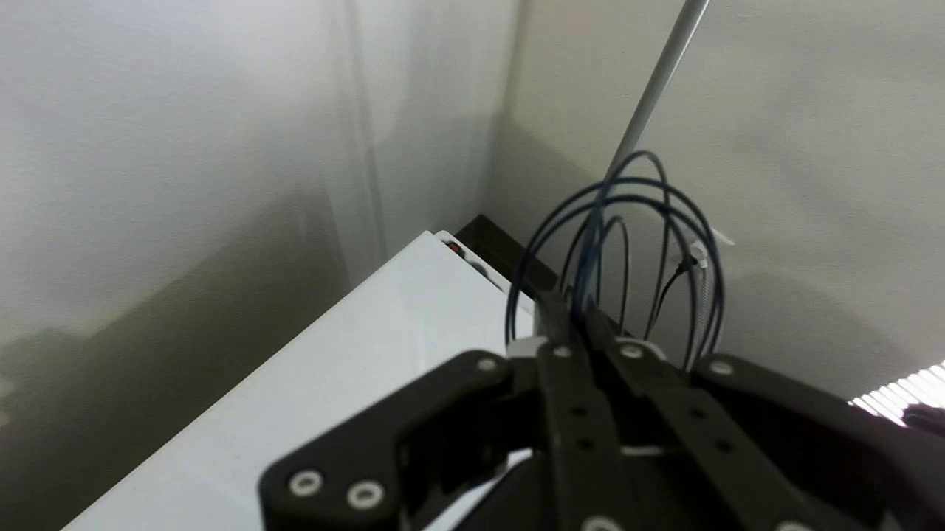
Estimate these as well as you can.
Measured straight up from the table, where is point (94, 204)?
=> Approximately 0.051m.
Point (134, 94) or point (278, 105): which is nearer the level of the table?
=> Point (278, 105).
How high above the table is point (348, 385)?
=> Approximately 0.000m.
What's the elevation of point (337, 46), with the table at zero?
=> Approximately 0.079m.
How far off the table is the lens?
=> Approximately 0.527m.
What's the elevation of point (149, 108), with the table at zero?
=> Approximately 0.119m.
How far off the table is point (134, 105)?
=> Approximately 0.128m.
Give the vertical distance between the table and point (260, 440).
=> Approximately 0.000m.
